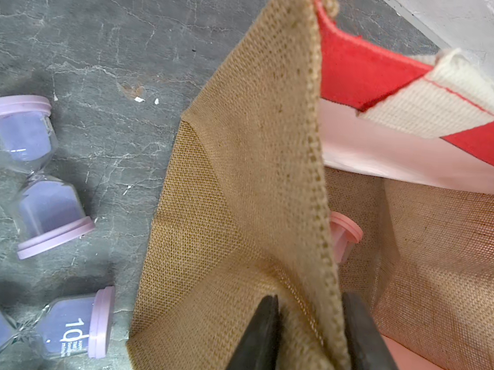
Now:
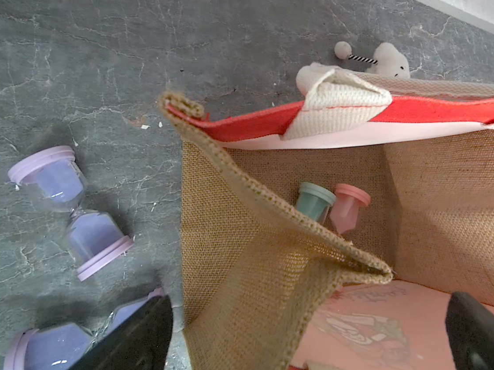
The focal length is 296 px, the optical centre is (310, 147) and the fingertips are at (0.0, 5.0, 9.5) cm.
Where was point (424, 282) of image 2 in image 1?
[403, 341]
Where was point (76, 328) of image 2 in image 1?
out of view
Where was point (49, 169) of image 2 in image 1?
[16, 118]
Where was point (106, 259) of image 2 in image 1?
[58, 240]
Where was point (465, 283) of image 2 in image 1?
[456, 356]
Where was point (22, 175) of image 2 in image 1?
out of view
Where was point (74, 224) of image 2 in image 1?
[29, 189]
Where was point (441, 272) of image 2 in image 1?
[430, 337]
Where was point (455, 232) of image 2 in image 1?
[462, 299]
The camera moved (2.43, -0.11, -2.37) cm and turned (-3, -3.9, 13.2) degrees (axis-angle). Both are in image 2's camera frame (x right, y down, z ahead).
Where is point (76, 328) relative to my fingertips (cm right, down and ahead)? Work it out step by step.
In image 1: out of view, so can't triangulate
Depth: about 23.8 cm
Right of the camera: about -18.8 cm
Down from the camera: about 13.7 cm
From the fingertips = (right, down, depth) - fingertips = (-18.8, 13.7, 23.8) - (0.0, 5.0, 9.5) = (-18.8, 8.7, 14.3) cm
Is that point where the fingertips would close? no
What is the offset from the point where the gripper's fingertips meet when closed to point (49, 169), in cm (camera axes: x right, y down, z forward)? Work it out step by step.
In image 1: (16, 118)
Lens distortion: small
Corrected for the turn = (16, 118) rotated by (3, 3.9, -13.2) degrees = (53, 166)
Disparity in x = 53 - 49 = 4 px, too small to triangulate
Depth: about 23.6 cm
Right of the camera = (x - centre x) * depth / focal length = (49 - 310) * 23.6 / 296 = -20.8 cm
Down from the camera = (y - centre y) * depth / focal length = (169 - 147) * 23.6 / 296 = 1.8 cm
From the fingertips = (right, down, depth) - fingertips = (-20.8, 1.8, 23.6) - (0.0, 5.0, 9.5) = (-20.8, -3.2, 14.1) cm
Is that point where the fingertips would close? no
